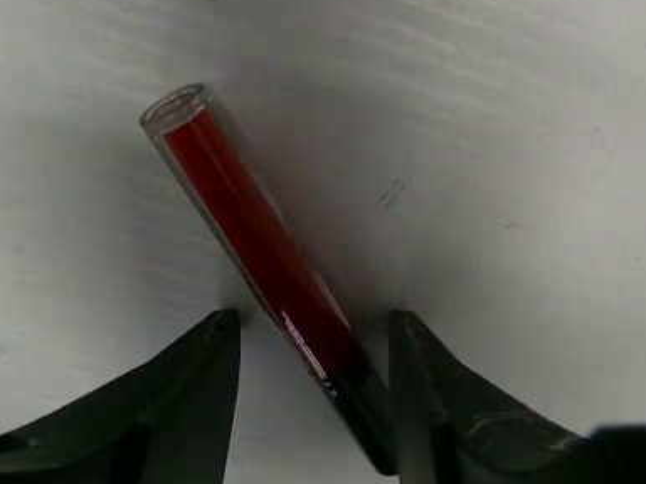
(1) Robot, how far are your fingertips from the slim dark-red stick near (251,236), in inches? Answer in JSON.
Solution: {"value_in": 1.3}
